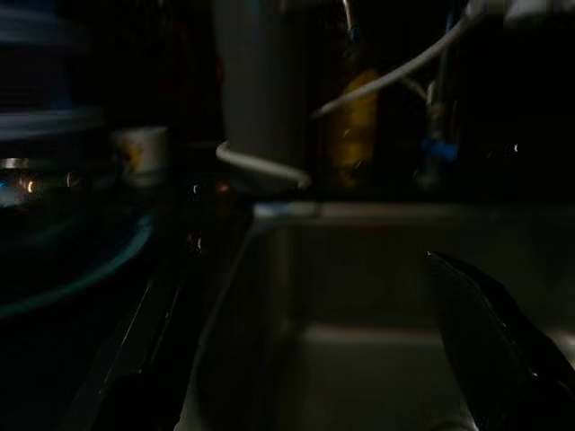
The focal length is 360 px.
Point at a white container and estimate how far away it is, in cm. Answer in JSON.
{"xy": [142, 145], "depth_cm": 52.0}
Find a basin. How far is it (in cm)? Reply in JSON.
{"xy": [322, 337], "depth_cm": 50.9}
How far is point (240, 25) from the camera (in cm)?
42.0
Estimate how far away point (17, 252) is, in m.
0.250
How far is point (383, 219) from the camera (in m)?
0.477
